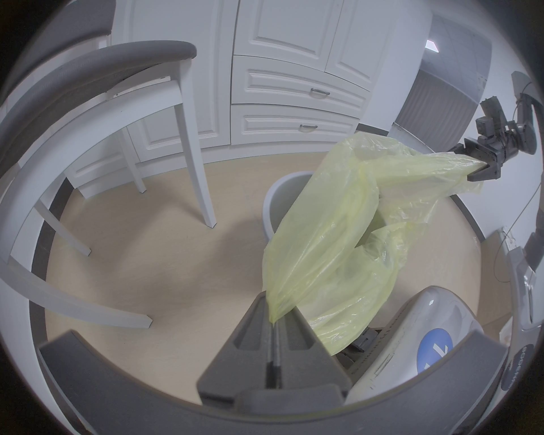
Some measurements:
please estimate depth for the surface at <273, 122>
In centimeters, please.
Answer: 59.4 cm.
Would the surface at <220, 125> be more than 100 cm from the camera in this shot? Yes or no?
Answer: No.
From the camera, how far is the surface at <193, 344>? In centimeters, please.
Answer: 24.5 cm.
